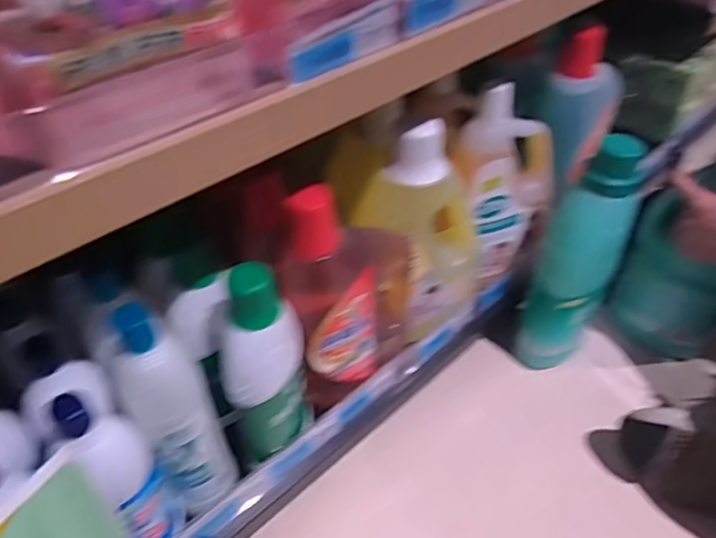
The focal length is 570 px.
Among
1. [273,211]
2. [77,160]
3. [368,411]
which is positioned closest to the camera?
[77,160]

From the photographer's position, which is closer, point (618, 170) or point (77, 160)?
point (77, 160)

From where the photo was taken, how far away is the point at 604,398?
76.3 centimetres

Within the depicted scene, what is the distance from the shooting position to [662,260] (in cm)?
73.3

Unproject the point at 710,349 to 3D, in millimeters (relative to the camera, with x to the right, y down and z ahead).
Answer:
(471, 107, 754)

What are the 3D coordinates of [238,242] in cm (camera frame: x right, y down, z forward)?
(-10.9, -2.5, 51.6)

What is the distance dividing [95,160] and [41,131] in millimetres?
31

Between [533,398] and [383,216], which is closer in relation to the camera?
[383,216]

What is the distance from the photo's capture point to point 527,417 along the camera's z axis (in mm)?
797

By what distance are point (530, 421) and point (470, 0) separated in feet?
1.854

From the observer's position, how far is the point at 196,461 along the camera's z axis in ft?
1.655

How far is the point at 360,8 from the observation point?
0.377 metres

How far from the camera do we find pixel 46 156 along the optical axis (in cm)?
30.0

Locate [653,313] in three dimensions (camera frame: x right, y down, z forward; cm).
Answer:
(41.0, 6.1, 78.4)

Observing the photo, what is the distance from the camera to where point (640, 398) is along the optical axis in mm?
772

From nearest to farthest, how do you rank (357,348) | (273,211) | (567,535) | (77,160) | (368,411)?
(77,160) < (273,211) < (357,348) < (368,411) < (567,535)

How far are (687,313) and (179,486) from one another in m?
0.655

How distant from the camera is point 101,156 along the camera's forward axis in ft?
1.036

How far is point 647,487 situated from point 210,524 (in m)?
0.494

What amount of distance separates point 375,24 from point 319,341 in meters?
0.297

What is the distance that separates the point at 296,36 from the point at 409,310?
0.369 m

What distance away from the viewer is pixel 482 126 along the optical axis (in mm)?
641

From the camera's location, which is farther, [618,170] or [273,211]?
[618,170]
